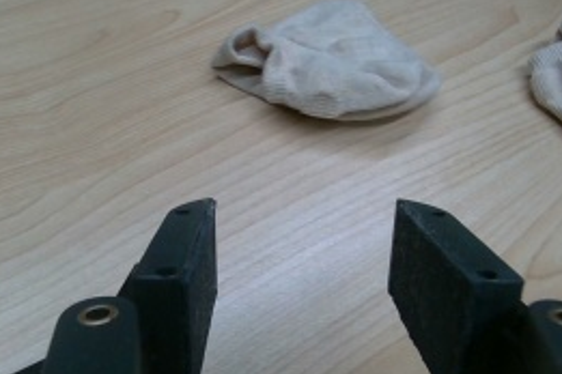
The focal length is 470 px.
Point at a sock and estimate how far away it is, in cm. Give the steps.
Position in the image: (326, 65)
Edge pixels: (214, 60), (423, 60)
Span in pixels = 423 - 214 = 209 px
True span: about 9.6 cm
Distance = focal length * true span / span in pixels = 470 * 9.6 / 209 = 21.6 cm
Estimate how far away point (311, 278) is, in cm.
16.9
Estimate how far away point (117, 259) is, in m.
0.169
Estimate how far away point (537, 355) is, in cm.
6.4
